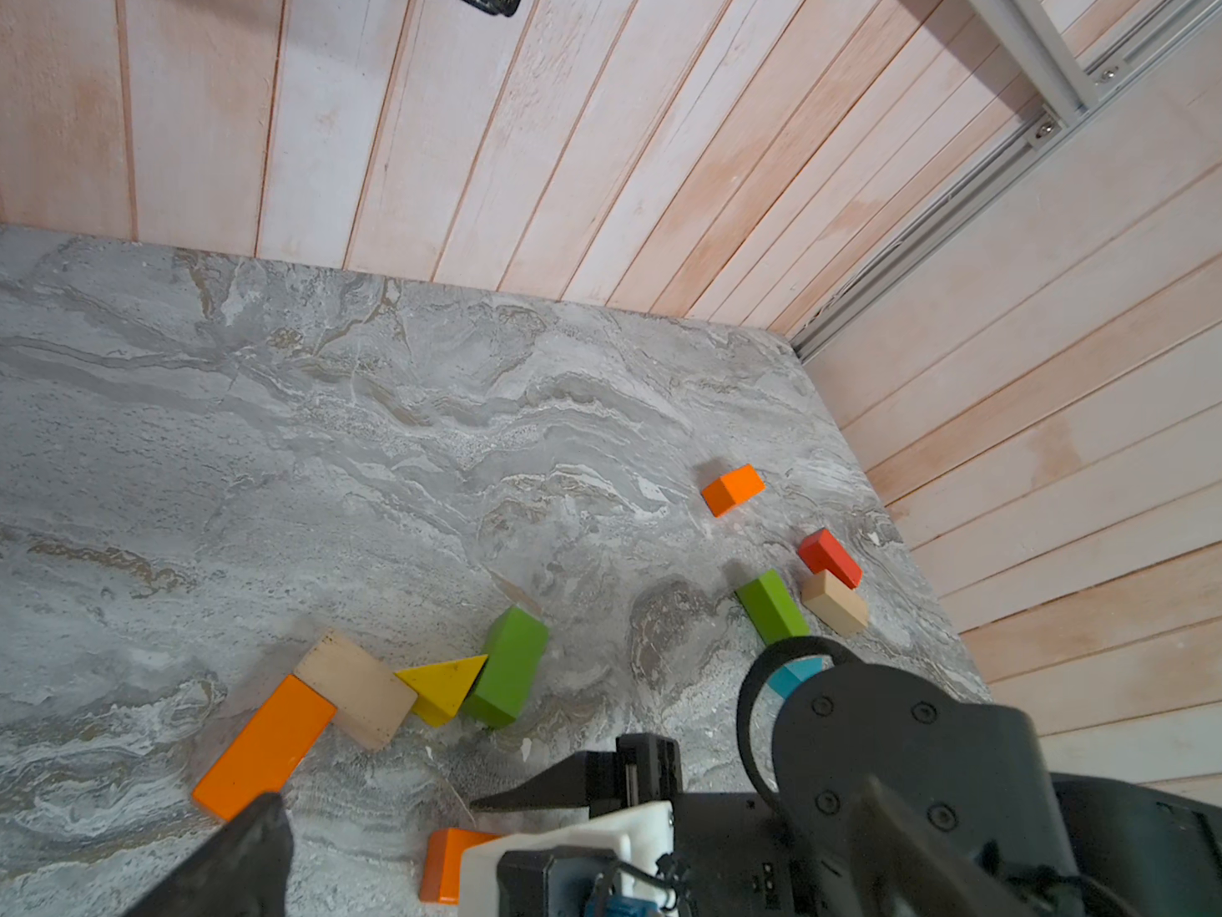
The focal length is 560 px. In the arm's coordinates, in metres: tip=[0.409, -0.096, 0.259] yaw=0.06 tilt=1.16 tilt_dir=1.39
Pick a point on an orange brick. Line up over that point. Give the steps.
Orange brick: pixel (256, 764)
Where the gripper would land: (325, 885)
Gap right in the image: about -0.044 m
Gap up in the image: about 0.041 m
Image right, in the arm's axes = (cos(yaw), sin(yaw)) = (cos(0.06), sin(0.06)) = (0.998, 0.060)
Image up, in the arm's axes = (-sin(yaw), cos(yaw)) = (-0.060, 0.998)
Move = gap right * image right + gap up * image up = -0.044 * (0.998, 0.060) + 0.041 * (-0.060, 0.998) = (-0.046, 0.038) m
Target = tip + move = (0.409, -0.096) + (-0.046, 0.038) = (0.363, -0.058) m
Distance to move = sqrt((-0.046)^2 + 0.038^2) = 0.060 m
Lined up before the move (within 0.02 m)? 0.060 >= 0.02, so no
